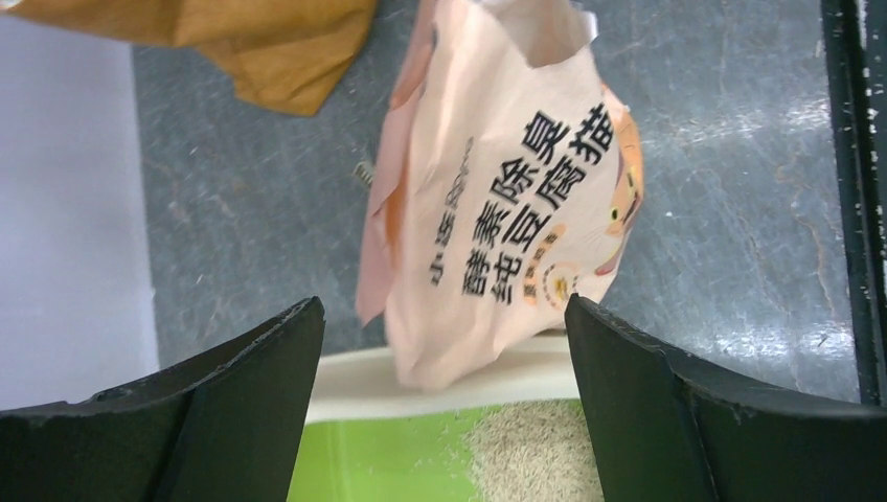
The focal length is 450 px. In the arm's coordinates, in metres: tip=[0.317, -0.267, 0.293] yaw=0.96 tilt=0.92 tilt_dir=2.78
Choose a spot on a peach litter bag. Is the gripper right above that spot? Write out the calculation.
Peach litter bag: at (506, 194)
Going straight down, the gripper lands at: (510, 284)
Error right in the picture ≈ 0.003 m
Error up in the picture ≈ 0.050 m
Picture right, in the arm's axes = (cos(yaw), sin(yaw)) = (cos(0.96), sin(0.96)) = (0.574, 0.819)
Picture up, in the arm's axes = (-sin(yaw), cos(yaw)) = (-0.819, 0.574)
Move = error right · picture right + error up · picture up = 0.003 · (0.574, 0.819) + 0.050 · (-0.819, 0.574) = (-0.039, 0.031) m
New position = tip + move = (0.317, -0.267) + (-0.039, 0.031) = (0.278, -0.236) m
Distance to move = √((-0.039)² + 0.031²) = 0.050 m
Lined up (within 0.02 m)? 0.050 ≥ 0.02, so no
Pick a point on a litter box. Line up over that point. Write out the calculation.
Litter box: at (383, 452)
Going straight down, the gripper lands at: (510, 284)
Error right in the picture ≈ -0.159 m
Error up in the picture ≈ -0.184 m
Picture right, in the arm's axes = (cos(yaw), sin(yaw)) = (cos(0.96), sin(0.96)) = (0.574, 0.819)
Picture up, in the arm's axes = (-sin(yaw), cos(yaw)) = (-0.819, 0.574)
Move = error right · picture right + error up · picture up = -0.159 · (0.574, 0.819) + (-0.184) · (-0.819, 0.574) = (0.059, -0.236) m
New position = tip + move = (0.317, -0.267) + (0.059, -0.236) = (0.376, -0.503) m
Distance to move = √(0.059² + (-0.236)²) = 0.243 m
Lined up before moving (within 0.02 m)? 0.243 ≥ 0.02, so no
